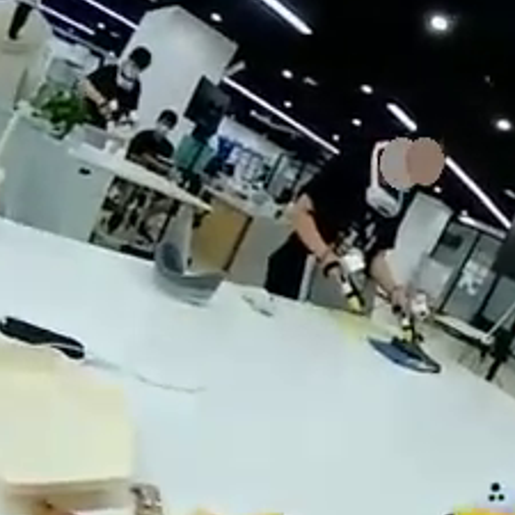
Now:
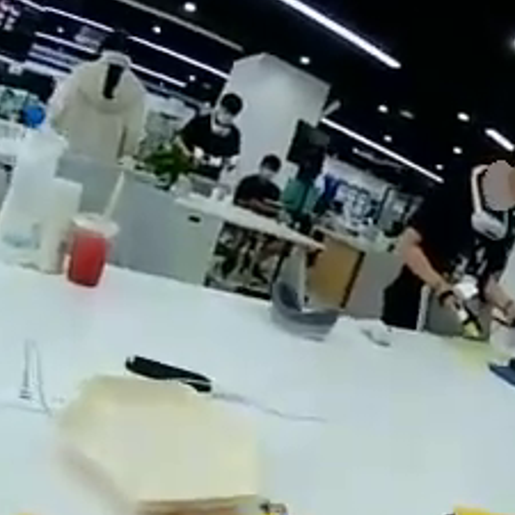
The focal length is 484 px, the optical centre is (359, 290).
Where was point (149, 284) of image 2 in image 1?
[32, 239]
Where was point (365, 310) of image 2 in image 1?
[247, 276]
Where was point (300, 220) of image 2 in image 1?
[190, 180]
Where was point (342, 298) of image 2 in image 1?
[225, 262]
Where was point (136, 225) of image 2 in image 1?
[25, 174]
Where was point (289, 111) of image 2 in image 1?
[193, 67]
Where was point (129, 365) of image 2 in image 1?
[1, 326]
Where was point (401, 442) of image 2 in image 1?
[280, 420]
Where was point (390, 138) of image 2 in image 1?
[289, 104]
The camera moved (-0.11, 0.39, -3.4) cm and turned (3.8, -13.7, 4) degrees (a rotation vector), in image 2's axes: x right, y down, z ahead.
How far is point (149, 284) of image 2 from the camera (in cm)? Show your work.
Match in image 1: (32, 239)
Lens distortion: too large to triangulate
Estimated depth ~ 95.8 cm
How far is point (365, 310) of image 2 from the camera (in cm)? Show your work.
Match in image 1: (247, 276)
Lens distortion: small
Corrected for the turn = (247, 276) rotated by (-3.8, 13.7, -4) degrees = (365, 312)
Shift in y = 312 - 310 = 2 px, too small to triangulate
Estimated depth ~ 503.7 cm
